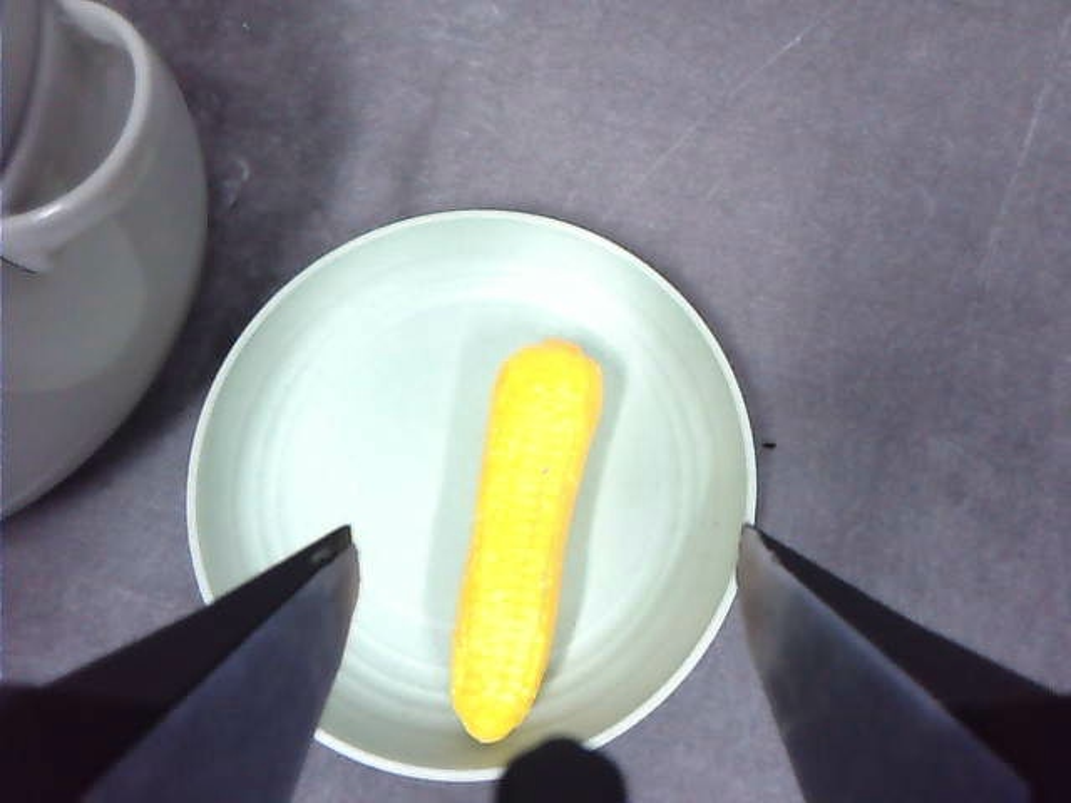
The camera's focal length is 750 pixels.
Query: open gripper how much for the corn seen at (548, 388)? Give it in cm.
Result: 3.0 cm
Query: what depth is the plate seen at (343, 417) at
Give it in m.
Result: 0.295 m
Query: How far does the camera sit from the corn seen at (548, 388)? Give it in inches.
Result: 10.2 in
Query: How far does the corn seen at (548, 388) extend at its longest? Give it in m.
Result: 0.134 m
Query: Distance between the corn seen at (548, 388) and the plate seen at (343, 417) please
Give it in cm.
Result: 8.8 cm
